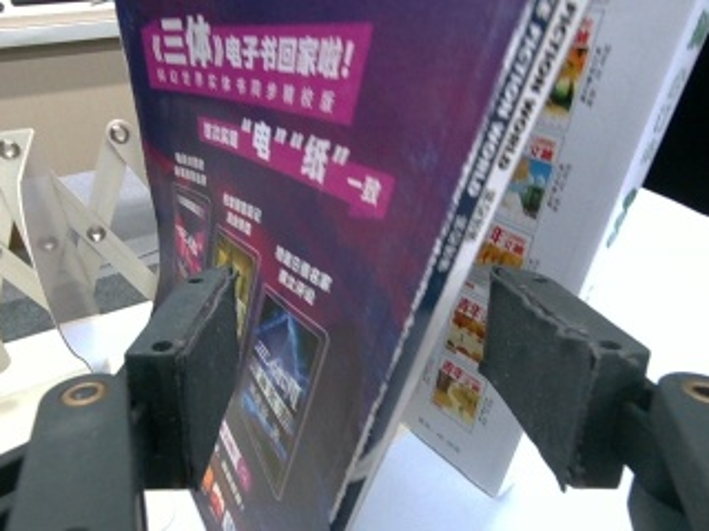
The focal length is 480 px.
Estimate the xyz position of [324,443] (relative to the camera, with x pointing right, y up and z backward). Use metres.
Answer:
(-0.009, -0.051, -0.137)

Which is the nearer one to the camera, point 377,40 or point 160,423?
point 160,423

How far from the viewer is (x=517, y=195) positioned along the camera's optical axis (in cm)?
17.6

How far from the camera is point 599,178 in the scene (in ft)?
0.504

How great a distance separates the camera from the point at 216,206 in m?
0.184

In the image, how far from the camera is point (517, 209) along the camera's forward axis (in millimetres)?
178

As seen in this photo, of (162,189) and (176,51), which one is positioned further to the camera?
(162,189)

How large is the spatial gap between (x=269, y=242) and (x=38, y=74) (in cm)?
136.1

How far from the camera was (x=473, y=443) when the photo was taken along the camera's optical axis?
0.775 feet

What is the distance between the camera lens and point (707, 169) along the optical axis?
3.134ft

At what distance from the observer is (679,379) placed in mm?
71

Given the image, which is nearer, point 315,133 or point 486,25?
point 486,25

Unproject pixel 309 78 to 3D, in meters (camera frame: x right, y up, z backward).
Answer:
(-0.012, 0.050, -0.127)

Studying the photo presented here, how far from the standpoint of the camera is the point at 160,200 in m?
0.228

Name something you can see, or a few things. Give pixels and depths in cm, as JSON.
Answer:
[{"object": "white book", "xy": [563, 167], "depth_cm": 16.1}, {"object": "thin purple-covered book", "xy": [320, 222], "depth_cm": 13.1}]

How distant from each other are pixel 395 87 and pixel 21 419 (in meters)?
0.292

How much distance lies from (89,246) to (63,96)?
1.215 m

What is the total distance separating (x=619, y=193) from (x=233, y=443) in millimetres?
164
